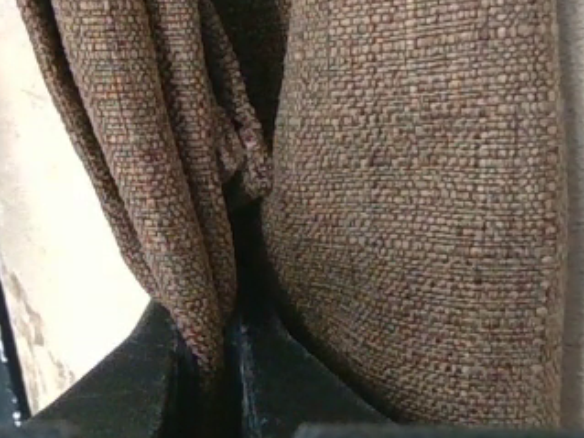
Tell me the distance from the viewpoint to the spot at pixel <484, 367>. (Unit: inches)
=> approximately 3.9 in
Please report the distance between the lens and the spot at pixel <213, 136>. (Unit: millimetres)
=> approximately 111 mm
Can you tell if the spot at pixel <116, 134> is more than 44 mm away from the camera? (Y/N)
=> Y
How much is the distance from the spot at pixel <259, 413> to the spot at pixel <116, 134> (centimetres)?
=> approximately 4.4 cm
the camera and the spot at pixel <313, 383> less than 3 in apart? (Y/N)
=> N
